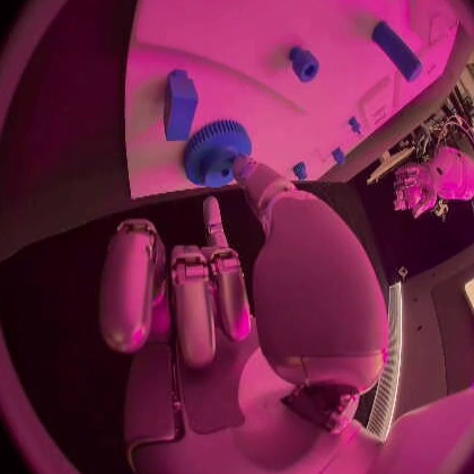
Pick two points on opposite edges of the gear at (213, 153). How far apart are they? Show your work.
Physical size ≈ 5.5 cm
Edges: (193, 183), (236, 122)
Size in the image = √((236 − 193)² + (183 − 122)²) = 75 px
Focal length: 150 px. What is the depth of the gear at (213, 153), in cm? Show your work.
Depth = focal length × physical size / size in the image = 150 × 5.5 / 75 = 11.0 cm
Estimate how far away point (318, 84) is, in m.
0.094
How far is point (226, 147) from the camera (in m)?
0.109
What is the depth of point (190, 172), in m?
0.114
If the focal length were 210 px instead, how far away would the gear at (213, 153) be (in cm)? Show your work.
Depth = focal length × physical size / size in the image = 210 × 5.5 / 75 = 15.4 cm
